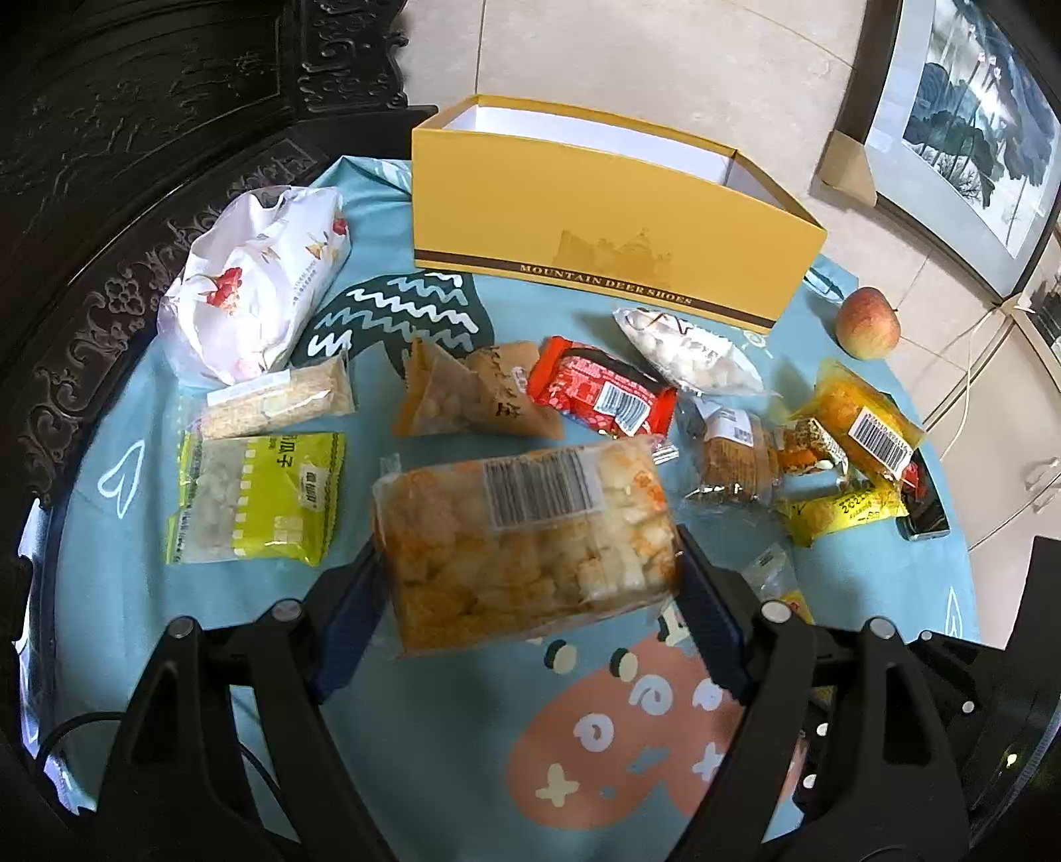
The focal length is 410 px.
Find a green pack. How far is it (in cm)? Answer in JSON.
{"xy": [256, 498], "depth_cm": 16.7}
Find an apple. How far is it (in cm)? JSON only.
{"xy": [867, 323], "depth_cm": 29.5}
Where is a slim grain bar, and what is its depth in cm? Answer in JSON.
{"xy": [279, 398], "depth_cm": 20.5}
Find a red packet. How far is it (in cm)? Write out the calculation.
Location: (601, 395)
Edges: (536, 362), (670, 423)
Span in pixels = √((670 - 536)² + (423 - 362)²) = 147 px
Physical span ≈ 8.7 cm
Distance from the camera = focal length · physical span / span in pixels = 410 · 8.7 / 147 = 24.3 cm
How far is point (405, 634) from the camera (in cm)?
8.9
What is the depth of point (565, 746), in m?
0.13
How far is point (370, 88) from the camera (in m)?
0.31
